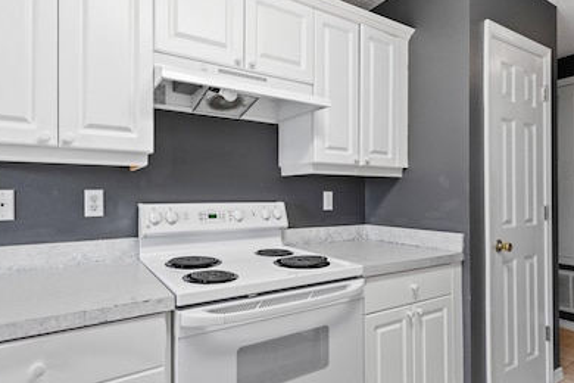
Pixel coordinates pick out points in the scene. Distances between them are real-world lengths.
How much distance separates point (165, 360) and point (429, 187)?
1.69 m

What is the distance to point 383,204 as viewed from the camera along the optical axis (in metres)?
2.45

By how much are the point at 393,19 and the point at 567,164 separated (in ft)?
7.49

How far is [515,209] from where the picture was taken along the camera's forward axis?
224cm

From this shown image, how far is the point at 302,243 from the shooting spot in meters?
2.21

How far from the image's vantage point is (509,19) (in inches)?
90.3

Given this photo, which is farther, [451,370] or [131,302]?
[451,370]

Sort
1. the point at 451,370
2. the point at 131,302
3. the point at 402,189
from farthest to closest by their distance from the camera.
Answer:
1. the point at 402,189
2. the point at 451,370
3. the point at 131,302

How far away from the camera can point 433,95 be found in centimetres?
219

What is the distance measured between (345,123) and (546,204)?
145 cm

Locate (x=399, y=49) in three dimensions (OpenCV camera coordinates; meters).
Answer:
(0.66, -0.84, 2.28)

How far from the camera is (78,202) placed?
1.52m

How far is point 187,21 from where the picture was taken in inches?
60.5

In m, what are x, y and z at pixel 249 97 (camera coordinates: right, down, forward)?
(-0.19, -0.44, 1.75)

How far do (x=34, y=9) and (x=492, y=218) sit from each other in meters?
2.30

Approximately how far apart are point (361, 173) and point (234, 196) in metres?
0.74

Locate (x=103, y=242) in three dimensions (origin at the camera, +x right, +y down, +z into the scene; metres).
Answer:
(-0.81, 0.22, 1.56)

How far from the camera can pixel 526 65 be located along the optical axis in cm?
235

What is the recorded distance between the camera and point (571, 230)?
3465 millimetres

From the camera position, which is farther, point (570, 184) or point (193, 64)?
point (570, 184)

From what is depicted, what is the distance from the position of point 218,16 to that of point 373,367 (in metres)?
1.67

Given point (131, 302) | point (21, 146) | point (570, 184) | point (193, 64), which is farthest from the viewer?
point (570, 184)

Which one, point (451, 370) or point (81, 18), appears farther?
point (451, 370)
